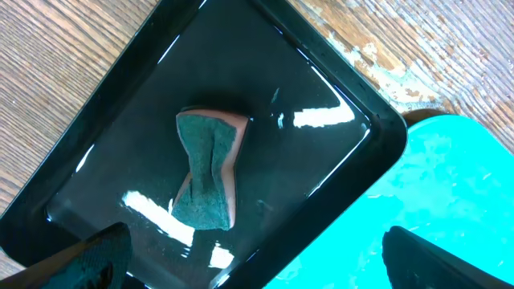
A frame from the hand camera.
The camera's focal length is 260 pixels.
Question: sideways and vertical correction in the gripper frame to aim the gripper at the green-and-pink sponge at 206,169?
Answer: 0.038 meters left and 0.032 meters down.

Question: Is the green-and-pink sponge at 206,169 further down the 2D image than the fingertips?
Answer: No.

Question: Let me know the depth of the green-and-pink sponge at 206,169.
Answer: 0.198 meters.

